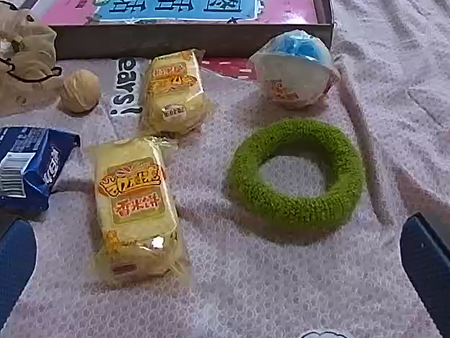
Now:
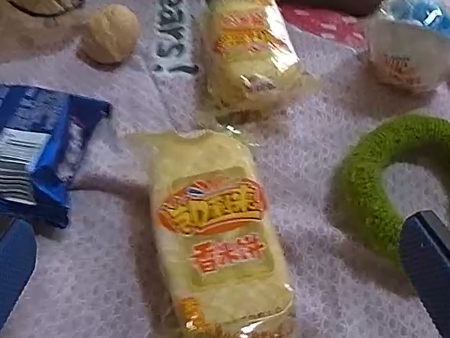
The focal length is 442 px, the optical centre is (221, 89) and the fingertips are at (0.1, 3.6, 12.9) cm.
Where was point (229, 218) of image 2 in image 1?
[140, 186]
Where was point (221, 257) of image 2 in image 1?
[132, 207]
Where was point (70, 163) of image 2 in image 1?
[51, 173]
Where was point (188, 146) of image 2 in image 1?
[119, 148]
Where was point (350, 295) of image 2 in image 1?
[235, 243]
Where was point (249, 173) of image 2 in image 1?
[155, 160]
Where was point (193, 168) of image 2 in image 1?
[120, 160]
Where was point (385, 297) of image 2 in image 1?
[262, 244]
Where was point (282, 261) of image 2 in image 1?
[172, 210]
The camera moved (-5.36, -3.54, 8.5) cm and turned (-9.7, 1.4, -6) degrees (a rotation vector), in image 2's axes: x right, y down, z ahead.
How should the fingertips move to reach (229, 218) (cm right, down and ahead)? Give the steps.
In image 1: (140, 186)
Lens distortion: small
Corrected for the turn = (140, 186) rotated by (9.7, -1.4, 6) degrees = (125, 101)
Disparity in y = 101 - 218 = -117 px
Pixels from centre = 101 - 89 = 12 px
Depth = (focal length · move down - pixels from centre · move ahead) / disparity = (442 · (-3.54) - 12 · 8.5) / (-117) = (-1564.68 - 102) / (-117) = -1666.68 / (-117) = 14.2 cm
Right of the camera ≈ 0.3 cm
Down from the camera ≈ 4.3 cm
Offset = (right, down, depth) - fingertips = (0.3, 4.3, 14.2) - (0.1, 3.6, 12.9) = (0.2, 0.7, 1.3) cm
Between the fingers? maybe
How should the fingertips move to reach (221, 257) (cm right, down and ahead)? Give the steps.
In image 1: (132, 207)
Lens distortion: small
Corrected for the turn = (132, 207) rotated by (9.7, -1.4, 6) degrees = (116, 120)
Disparity in y = 120 - 257 = -137 px
Pixels from centre = 120 - 89 = 31 px
Depth = (focal length · move down - pixels from centre · move ahead) / disparity = (442 · (-3.54) - 31 · 8.5) / (-137) = (-1564.68 - 263.5) / (-137) = -1828.18 / (-137) = 13.3 cm
Right of the camera ≈ 0.0 cm
Down from the camera ≈ 5.3 cm
Offset = (right, down, depth) - fingertips = (0.0, 5.3, 13.3) - (0.1, 3.6, 12.9) = (-0.1, 1.7, 0.4) cm
Between the fingers? maybe
